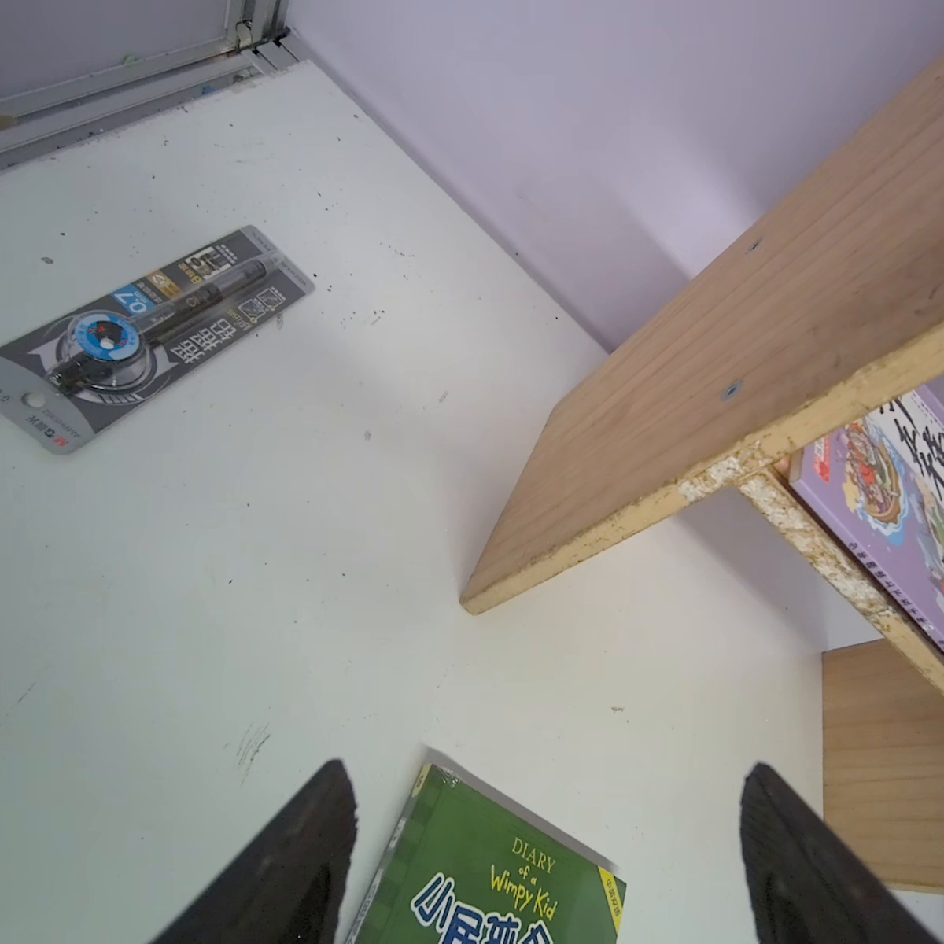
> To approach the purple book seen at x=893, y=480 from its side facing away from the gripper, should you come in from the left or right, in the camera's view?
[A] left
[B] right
B
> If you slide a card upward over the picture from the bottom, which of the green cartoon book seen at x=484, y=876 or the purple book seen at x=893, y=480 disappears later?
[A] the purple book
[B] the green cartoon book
A
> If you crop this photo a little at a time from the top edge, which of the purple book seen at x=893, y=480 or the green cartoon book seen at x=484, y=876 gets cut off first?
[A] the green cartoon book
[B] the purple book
B
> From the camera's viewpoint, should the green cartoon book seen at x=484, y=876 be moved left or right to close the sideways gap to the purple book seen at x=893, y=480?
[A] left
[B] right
B
